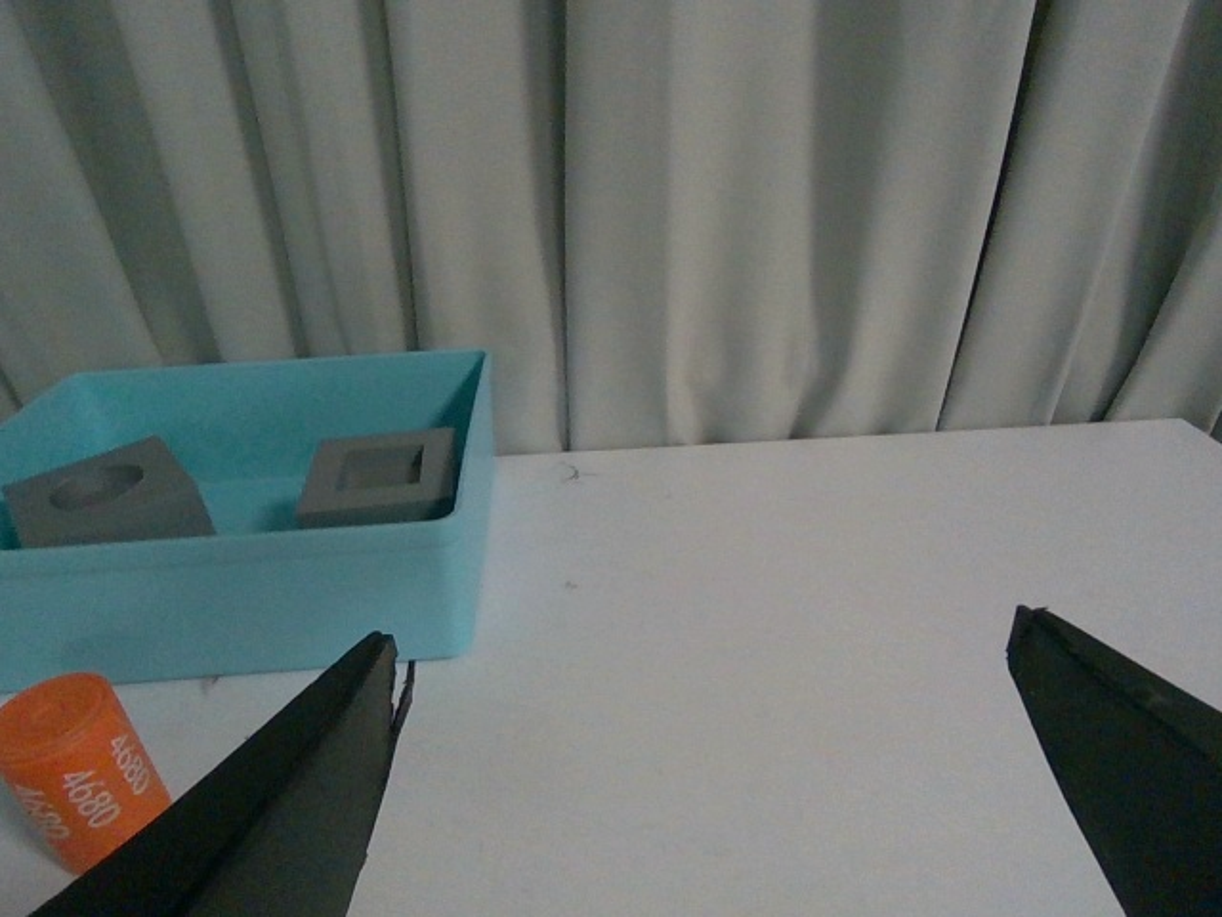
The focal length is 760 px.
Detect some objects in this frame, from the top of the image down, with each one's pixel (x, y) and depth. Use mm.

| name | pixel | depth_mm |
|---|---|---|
| gray curtain | [659, 222] | 526 |
| dark gray block | [388, 478] | 472 |
| dark gray block | [138, 490] | 453 |
| orange pill bottle | [71, 757] | 303 |

